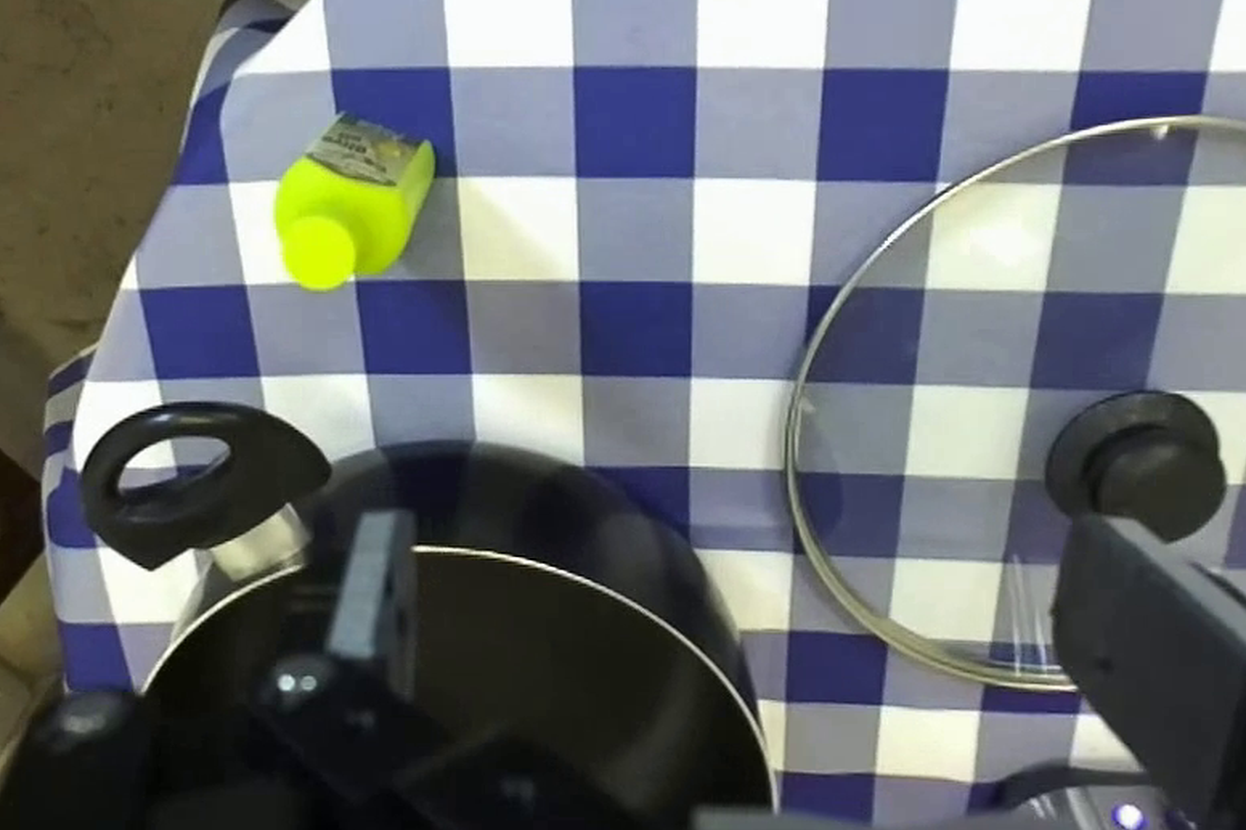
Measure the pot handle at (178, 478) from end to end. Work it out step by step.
Actual size ≈ 8.1 cm
Endpoints: (84, 513), (303, 434)
Apparent size = √((303 - 84)² + (513 - 434)²) = 233 px
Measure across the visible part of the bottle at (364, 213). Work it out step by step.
Actual size ≈ 4.1 cm
Endpoints: (281, 179), (410, 232)
Apparent size = √((410 - 281)² + (232 - 179)²) = 139 px
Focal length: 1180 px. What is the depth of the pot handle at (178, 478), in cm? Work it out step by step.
Depth = focal length · actual size / apparent size = 1180 · 8.1 / 233 = 41.0 cm
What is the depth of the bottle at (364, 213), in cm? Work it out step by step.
Depth = focal length · actual size / apparent size = 1180 · 4.1 / 139 = 34.8 cm
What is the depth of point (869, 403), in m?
0.47
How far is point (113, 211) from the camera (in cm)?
127.0
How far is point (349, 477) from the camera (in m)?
0.46
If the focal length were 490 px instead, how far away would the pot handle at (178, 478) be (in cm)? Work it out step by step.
Depth = focal length · actual size / apparent size = 490 · 8.1 / 233 = 17.0 cm
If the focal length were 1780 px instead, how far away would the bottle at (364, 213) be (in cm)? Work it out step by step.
Depth = focal length · actual size / apparent size = 1780 · 4.1 / 139 = 52.5 cm
